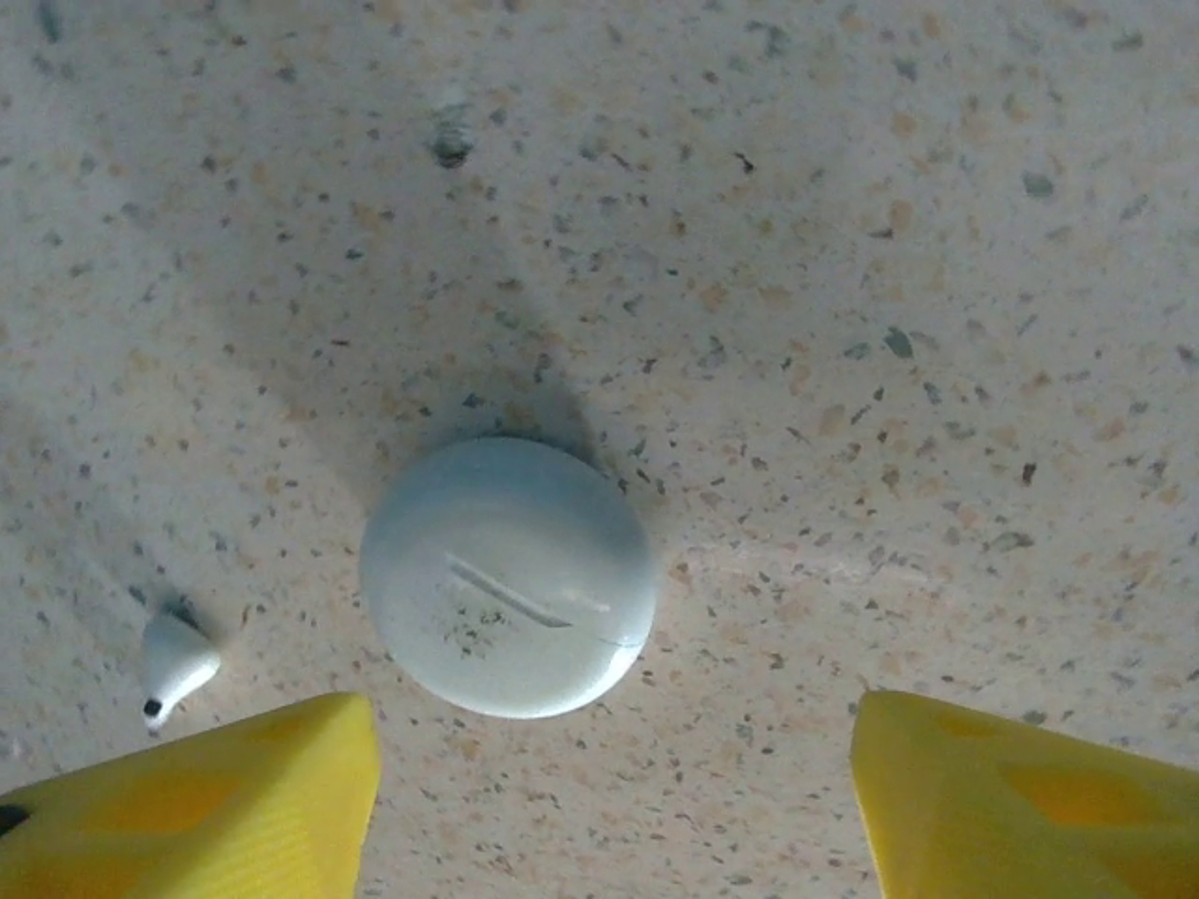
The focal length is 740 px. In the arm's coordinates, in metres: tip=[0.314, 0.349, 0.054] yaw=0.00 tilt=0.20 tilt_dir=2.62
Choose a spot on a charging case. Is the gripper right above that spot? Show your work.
Charging case: at (510, 575)
Where the gripper would land: (637, 626)
Offset right in the picture: about -0.018 m
Offset up in the picture: about 0.010 m
Picture right, in the arm's axes = (cos(yaw), sin(yaw)) = (cos(0.00), sin(0.00)) = (1.000, 0.000)
Picture up, in the arm's axes = (-sin(yaw), cos(yaw)) = (0.000, 1.000)
Move = offset right * picture right + offset up * picture up = -0.018 * (1.000, 0.000) + 0.010 * (0.000, 1.000) = (-0.018, 0.010) m
New position = tip + move = (0.314, 0.349) + (-0.018, 0.010) = (0.296, 0.359) m
Length of the move = sqrt((-0.018)^2 + 0.010^2) = 0.021 m
Lined up (within 0.02 m)? 0.021 >= 0.02, so no
